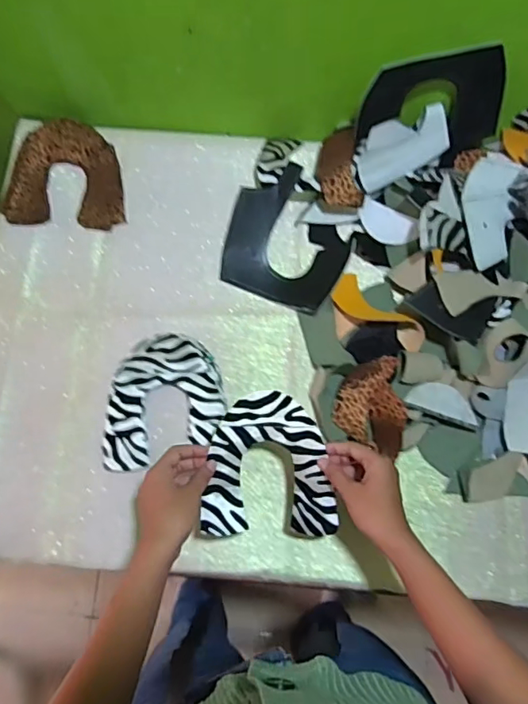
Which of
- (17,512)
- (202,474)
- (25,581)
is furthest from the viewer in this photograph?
(25,581)

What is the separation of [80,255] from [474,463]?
579 mm

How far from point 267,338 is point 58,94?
0.448m

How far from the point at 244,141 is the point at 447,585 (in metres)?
0.631

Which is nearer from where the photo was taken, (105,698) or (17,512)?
(105,698)

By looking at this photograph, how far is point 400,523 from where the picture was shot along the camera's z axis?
0.516 m

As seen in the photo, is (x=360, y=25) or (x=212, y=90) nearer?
(x=360, y=25)

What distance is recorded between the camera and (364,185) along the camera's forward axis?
737mm

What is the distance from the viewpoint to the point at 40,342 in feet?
2.283

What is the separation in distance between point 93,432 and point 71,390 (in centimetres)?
6.3

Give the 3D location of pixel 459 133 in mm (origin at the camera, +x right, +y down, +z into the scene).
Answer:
(253, -283, 720)

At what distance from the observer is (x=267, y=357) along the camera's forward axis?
69.7 cm

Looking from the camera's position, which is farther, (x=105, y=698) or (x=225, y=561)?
(x=225, y=561)

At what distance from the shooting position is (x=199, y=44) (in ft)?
2.165

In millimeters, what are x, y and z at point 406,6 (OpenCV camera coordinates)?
(146, -357, 576)

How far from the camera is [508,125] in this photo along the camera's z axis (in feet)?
2.370

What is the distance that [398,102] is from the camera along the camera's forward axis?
26.83 inches

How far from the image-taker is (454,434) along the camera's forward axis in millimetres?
665

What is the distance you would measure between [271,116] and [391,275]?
0.923 ft

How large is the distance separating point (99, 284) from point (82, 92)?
26.7 cm

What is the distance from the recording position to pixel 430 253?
26.72 inches

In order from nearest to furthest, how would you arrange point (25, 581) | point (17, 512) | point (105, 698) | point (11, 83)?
1. point (105, 698)
2. point (17, 512)
3. point (11, 83)
4. point (25, 581)

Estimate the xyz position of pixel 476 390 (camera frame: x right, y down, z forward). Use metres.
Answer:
(0.256, 0.048, 0.658)
